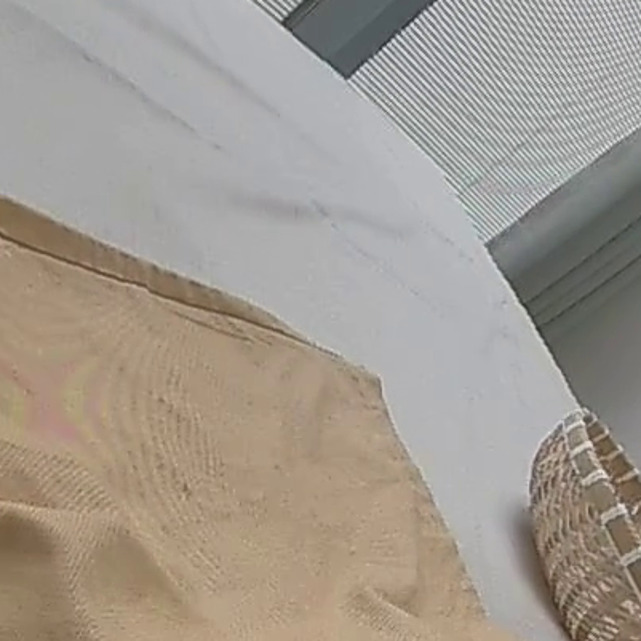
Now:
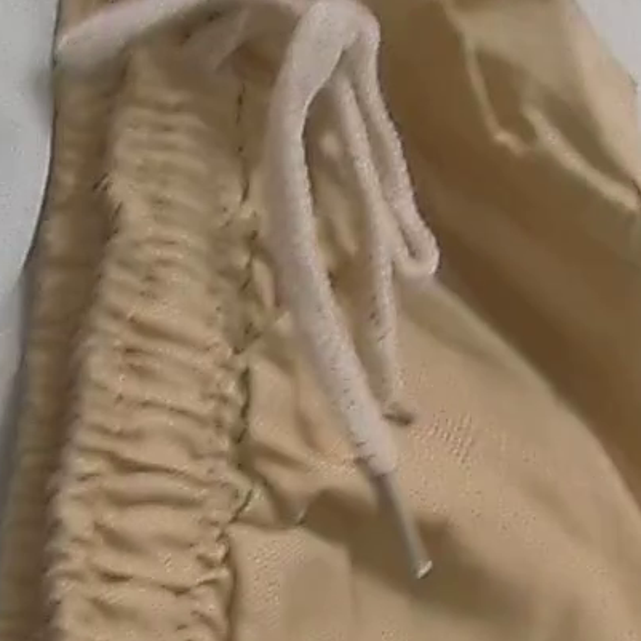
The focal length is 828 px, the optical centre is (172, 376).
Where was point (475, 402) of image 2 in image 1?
out of view
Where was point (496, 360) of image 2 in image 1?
out of view
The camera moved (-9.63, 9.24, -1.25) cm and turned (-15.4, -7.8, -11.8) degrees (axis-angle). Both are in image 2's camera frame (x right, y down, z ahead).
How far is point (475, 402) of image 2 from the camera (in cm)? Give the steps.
Match in image 1: out of view, so can't triangulate
Depth by eye ≈ 20.9 cm
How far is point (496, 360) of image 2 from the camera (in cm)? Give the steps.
Match in image 1: out of view, so can't triangulate
Depth by eye ≈ 22.1 cm
